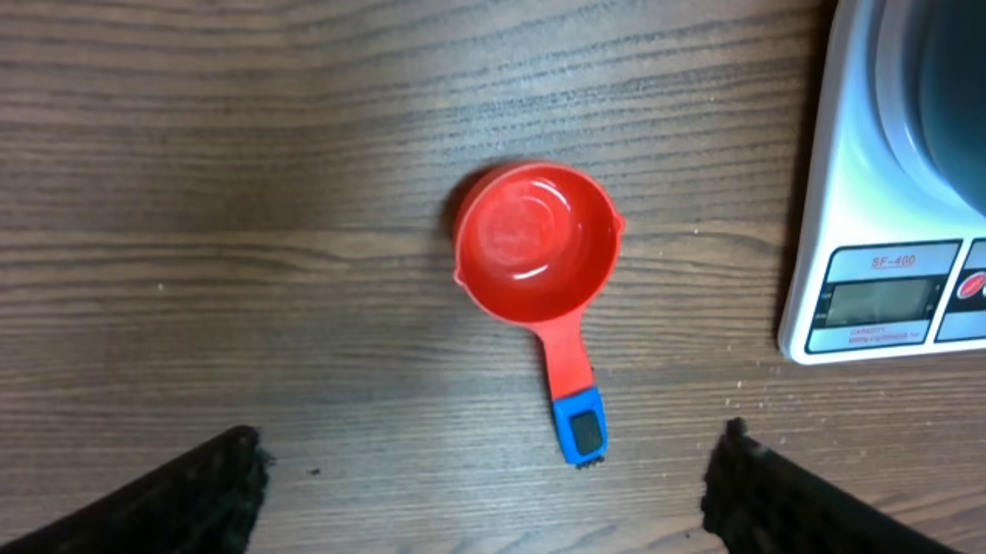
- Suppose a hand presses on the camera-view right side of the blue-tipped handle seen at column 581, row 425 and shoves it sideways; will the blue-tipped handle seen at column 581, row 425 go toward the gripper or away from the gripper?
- Toward the gripper.
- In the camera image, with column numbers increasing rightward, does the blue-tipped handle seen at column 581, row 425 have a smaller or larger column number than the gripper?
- Larger.
